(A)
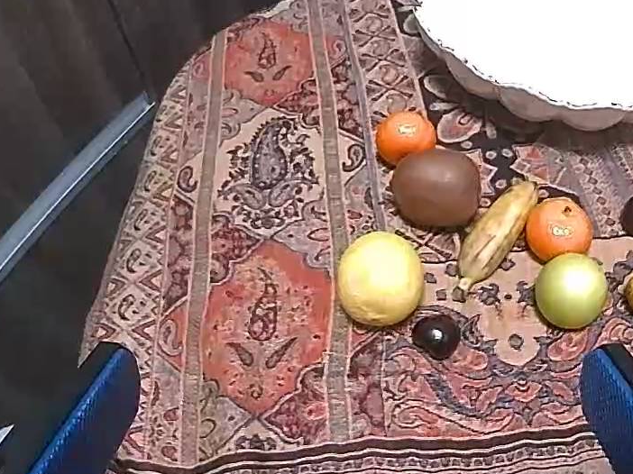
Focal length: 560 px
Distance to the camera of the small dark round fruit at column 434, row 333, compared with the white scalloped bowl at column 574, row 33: closer.
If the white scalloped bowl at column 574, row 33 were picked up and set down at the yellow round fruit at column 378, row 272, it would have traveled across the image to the left.
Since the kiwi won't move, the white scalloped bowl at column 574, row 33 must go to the left in the image to meet it.
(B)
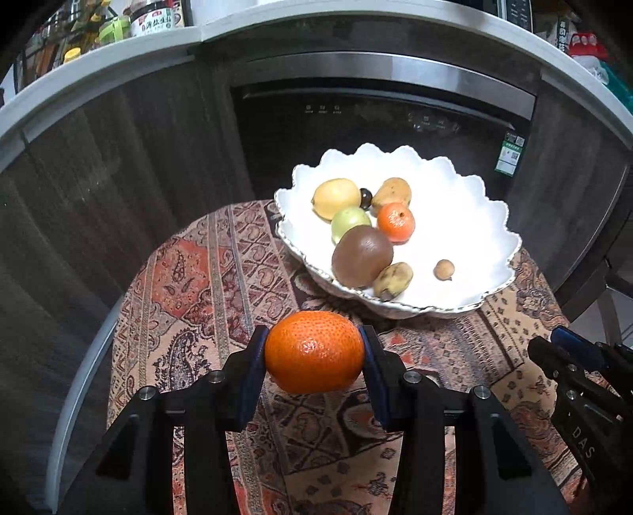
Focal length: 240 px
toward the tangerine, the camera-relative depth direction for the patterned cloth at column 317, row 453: closer
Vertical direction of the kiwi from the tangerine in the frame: up
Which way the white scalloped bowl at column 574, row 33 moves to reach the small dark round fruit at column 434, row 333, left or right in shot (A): left.
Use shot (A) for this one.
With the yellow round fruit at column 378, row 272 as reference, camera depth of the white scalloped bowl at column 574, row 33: farther.
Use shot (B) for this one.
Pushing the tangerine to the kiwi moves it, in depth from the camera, farther
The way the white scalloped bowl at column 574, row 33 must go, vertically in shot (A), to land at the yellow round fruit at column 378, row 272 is down.
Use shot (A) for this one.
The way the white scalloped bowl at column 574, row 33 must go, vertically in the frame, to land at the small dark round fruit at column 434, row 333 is down.
